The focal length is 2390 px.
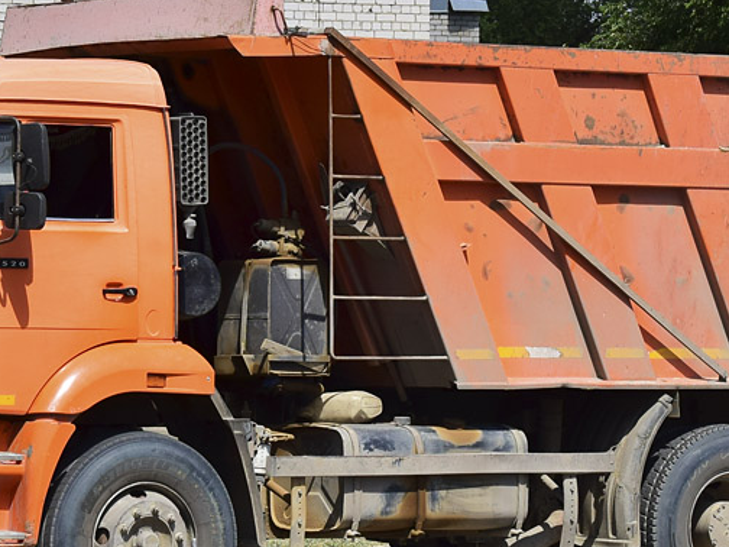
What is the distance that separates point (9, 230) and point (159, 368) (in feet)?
3.14

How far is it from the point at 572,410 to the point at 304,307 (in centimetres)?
168

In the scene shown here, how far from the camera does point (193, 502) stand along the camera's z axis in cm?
1095

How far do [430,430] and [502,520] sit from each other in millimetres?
596

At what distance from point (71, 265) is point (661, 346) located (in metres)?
3.25

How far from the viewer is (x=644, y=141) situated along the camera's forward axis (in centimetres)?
1235

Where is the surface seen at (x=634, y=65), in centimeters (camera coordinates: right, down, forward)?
(139, -107, 1230)

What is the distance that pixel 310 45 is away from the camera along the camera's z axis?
1137cm

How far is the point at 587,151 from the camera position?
12.1 meters

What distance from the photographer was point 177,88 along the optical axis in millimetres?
12006

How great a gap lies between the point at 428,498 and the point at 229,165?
1957mm

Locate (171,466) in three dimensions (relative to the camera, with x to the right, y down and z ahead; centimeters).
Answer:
(-88, 88, 1090)

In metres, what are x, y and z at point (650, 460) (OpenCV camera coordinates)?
(1.47, 0.96, 12.37)

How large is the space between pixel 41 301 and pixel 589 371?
9.69 feet

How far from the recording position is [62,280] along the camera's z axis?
10804 mm

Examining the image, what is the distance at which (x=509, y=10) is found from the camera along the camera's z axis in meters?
74.9

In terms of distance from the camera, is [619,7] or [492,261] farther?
[619,7]

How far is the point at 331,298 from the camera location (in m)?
11.6

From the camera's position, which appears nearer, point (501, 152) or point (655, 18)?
point (501, 152)

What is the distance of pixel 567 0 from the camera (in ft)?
246
